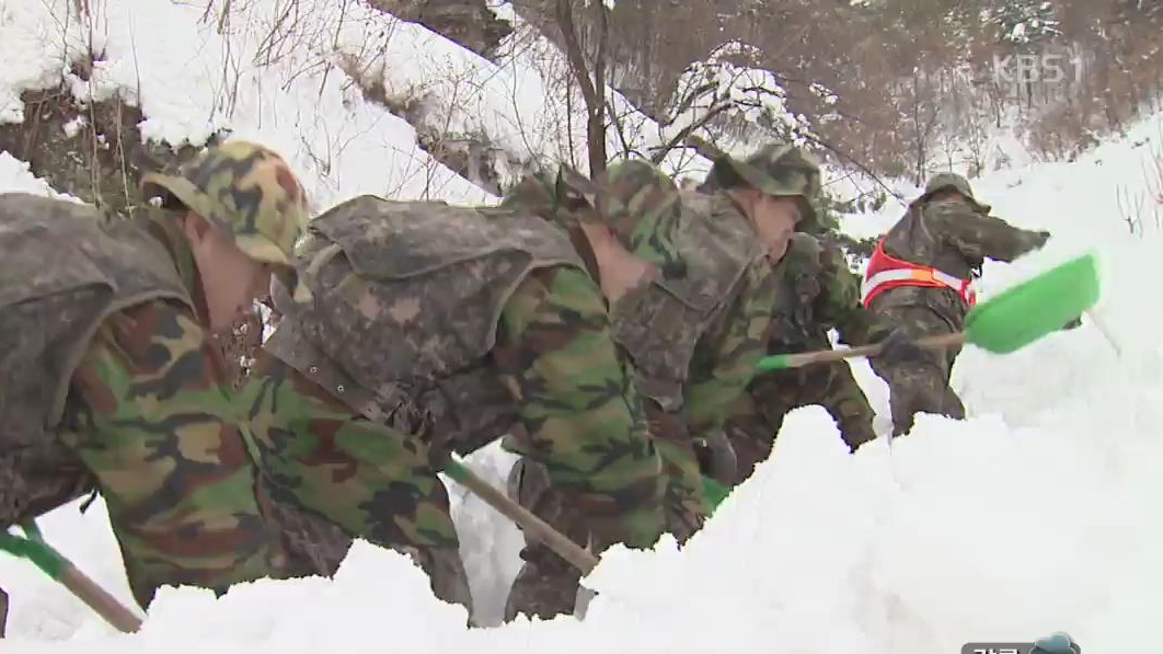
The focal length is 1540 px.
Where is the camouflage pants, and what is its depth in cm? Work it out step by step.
Pixel: (348, 482)
Opposite edges: (256, 398), (472, 605)
Size in pixels = sqrt((472 - 256)^2 + (605 - 398)^2) = 299 px
Physical size: about 52.9 cm
Depth = focal length * physical size / size in pixels = 1540 * 52.9 / 299 = 272.5 cm
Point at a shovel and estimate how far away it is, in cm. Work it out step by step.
Pixel: (993, 318)
Opposite edges: (758, 370), (1097, 289)
Size in pixels = sqrt((1097 - 758)^2 + (370 - 289)^2) = 349 px
Physical size: about 90.5 cm
Depth = focal length * physical size / size in pixels = 1540 * 90.5 / 349 = 399.3 cm
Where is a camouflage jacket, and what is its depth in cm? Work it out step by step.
Pixel: (471, 343)
Opposite edges: (306, 241), (656, 455)
Size in pixels = sqrt((656 - 306)^2 + (455 - 241)^2) = 410 px
Physical size: about 68.0 cm
Depth = focal length * physical size / size in pixels = 1540 * 68.0 / 410 = 255.4 cm
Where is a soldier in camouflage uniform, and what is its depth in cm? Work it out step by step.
Pixel: (682, 330)
Opposite edges: (565, 612), (771, 145)
Size in pixels = sqrt((771 - 565)^2 + (612 - 145)^2) = 510 px
Physical size: about 105.9 cm
Depth = focal length * physical size / size in pixels = 1540 * 105.9 / 510 = 319.8 cm
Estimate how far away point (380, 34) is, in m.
2.610
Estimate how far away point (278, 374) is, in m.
2.683
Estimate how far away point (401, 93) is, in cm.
267.9
